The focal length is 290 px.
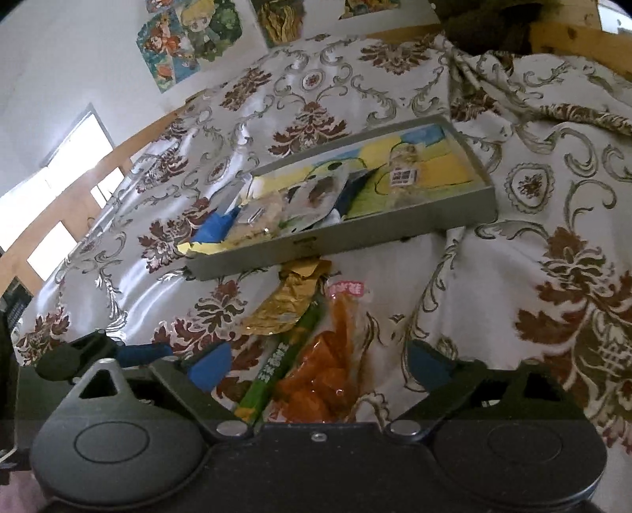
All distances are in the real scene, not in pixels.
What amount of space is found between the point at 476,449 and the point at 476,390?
29 mm

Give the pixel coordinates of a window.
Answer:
(59,186)

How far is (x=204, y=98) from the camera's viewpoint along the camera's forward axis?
2.969ft

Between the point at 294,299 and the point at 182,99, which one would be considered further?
the point at 182,99

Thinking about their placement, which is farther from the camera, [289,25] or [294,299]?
[289,25]

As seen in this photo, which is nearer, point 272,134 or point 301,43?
point 272,134

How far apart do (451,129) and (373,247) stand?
0.23 meters

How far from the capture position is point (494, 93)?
15.24 inches

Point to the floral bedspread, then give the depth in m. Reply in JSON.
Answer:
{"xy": [553, 276], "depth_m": 0.170}

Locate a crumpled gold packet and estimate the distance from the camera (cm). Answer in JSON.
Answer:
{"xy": [284, 308], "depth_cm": 26.0}

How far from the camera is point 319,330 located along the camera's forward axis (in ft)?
0.81

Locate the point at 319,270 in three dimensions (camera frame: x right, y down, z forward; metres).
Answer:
(0.000, -0.001, 0.278)

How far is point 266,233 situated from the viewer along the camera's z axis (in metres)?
0.35

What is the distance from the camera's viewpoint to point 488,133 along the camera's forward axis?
32.9 cm

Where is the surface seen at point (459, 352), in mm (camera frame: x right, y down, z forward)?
(94, 54, 177)

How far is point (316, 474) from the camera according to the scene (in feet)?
0.14

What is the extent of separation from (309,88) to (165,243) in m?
0.47

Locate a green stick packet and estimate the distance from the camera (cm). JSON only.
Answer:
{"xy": [284, 355], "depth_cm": 23.7}

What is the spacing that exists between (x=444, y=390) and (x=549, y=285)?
16.6 cm

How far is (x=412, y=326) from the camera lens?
201mm

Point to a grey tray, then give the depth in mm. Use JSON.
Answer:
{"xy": [356, 241], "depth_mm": 280}

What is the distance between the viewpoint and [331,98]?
0.56 metres
